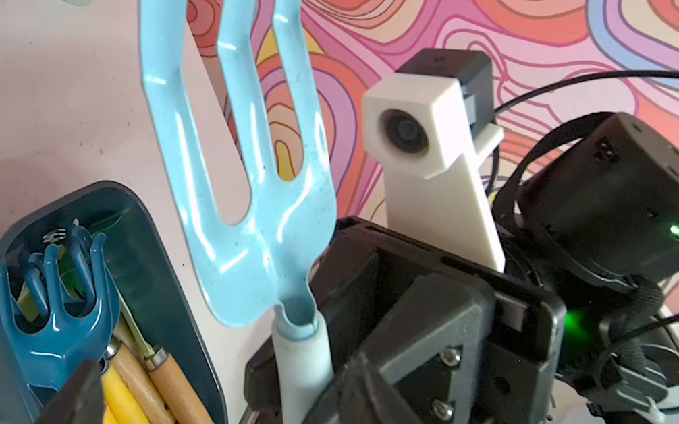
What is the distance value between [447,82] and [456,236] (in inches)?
2.68

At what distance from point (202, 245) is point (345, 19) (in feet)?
2.15

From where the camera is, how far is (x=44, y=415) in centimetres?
7.2

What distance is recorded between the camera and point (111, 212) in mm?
358

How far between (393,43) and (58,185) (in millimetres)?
526

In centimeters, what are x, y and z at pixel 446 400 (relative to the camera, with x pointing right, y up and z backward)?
(3.6, -6.4, -20.1)

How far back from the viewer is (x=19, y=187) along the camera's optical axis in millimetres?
316

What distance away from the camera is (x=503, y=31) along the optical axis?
0.68 metres

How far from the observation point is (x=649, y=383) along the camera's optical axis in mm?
307

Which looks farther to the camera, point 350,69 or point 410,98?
point 350,69

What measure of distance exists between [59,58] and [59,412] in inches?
16.69

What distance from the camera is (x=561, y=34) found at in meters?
0.67

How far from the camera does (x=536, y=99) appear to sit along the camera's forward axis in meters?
0.70

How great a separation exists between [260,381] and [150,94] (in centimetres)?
11.7

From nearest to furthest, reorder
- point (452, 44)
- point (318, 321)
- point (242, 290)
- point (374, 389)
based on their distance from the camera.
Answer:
1. point (374, 389)
2. point (242, 290)
3. point (318, 321)
4. point (452, 44)

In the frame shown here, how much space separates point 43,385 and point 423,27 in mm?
633

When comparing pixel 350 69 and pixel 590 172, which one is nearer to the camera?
pixel 590 172

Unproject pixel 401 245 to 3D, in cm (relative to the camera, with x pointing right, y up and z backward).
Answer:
(2.6, -1.2, -22.9)

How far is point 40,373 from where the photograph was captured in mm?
287

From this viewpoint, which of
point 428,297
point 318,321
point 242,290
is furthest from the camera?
point 428,297

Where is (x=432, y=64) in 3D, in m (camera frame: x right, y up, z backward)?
(0.037, 0.059, -0.198)

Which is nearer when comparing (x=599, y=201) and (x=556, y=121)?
(x=599, y=201)

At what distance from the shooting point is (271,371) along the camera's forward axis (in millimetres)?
176
